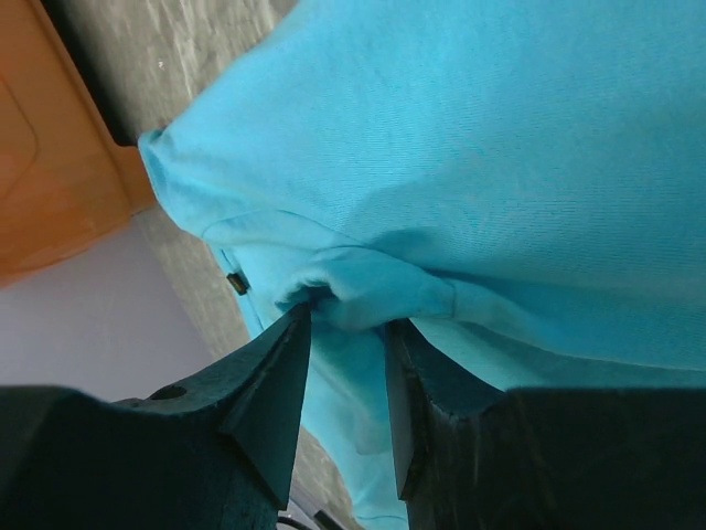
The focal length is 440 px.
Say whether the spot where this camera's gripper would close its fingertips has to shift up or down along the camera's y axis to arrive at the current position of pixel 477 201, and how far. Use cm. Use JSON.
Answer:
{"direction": "up", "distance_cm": 3.4}

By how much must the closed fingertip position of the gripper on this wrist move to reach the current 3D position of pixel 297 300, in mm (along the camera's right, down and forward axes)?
(-17, -5, 2)

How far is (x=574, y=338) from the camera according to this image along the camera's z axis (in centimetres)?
10.4

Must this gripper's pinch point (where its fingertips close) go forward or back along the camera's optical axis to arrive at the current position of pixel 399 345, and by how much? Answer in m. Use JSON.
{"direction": "back", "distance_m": 0.041}

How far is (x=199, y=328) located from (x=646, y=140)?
53.4 cm

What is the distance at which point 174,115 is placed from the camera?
25.9 centimetres

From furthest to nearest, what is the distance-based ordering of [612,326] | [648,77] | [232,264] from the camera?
[232,264] > [612,326] > [648,77]

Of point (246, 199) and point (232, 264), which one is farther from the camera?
point (232, 264)

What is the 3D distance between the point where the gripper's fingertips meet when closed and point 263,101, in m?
0.084

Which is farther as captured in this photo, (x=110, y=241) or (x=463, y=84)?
(x=110, y=241)

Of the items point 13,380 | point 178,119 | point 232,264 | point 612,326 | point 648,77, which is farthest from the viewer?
point 13,380

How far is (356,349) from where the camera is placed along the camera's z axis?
16.4 cm

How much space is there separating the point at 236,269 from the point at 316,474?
0.837 feet

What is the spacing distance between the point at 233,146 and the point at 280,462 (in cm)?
13.8

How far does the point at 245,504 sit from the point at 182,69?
214 millimetres

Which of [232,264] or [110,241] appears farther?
[110,241]

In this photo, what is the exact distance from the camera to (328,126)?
14.1 centimetres

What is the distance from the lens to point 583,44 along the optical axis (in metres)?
0.077

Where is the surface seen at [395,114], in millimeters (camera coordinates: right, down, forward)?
(9, -41, 119)

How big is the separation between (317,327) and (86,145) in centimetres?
27.8

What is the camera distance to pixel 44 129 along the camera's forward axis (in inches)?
12.09

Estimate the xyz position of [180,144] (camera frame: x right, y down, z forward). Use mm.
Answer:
(-98, -64, 233)

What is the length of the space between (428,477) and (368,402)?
12.6 centimetres

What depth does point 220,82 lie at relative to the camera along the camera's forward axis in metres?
0.176

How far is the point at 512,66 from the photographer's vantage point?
0.290 ft

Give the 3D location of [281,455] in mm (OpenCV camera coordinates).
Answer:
(-19, 47, 105)

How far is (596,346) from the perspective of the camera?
0.101 m
